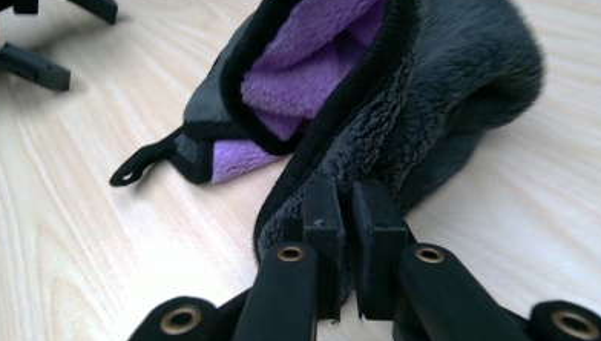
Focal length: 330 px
[request] Which lies at a shorter distance from the camera: the spot at pixel x=453, y=189 or the hat near x=413, y=106?
[reply] The hat near x=413, y=106 is closer to the camera.
[request] Tell me the distance from the camera to the spot at pixel x=124, y=49.
[reply] That's 287 millimeters.
[request] Next: depth of the spot at pixel x=442, y=175 minus depth of the spot at pixel x=301, y=252.
[reply] The spot at pixel x=442, y=175 is 82 millimeters farther back.
[request] Estimate depth: the spot at pixel x=123, y=142.
[reply] Depth: 219 millimeters.
[request] Would the spot at pixel x=187, y=123 be more than 80 millimeters from the camera in this shot?
[reply] Yes.
[request] What's the z-distance of the spot at pixel x=11, y=261 from the camera?
[reply] 179 millimeters or so.
[request] how far is it the spot at pixel x=124, y=49 to the spot at pixel x=301, y=252
[reply] Straight line: 289 millimeters.
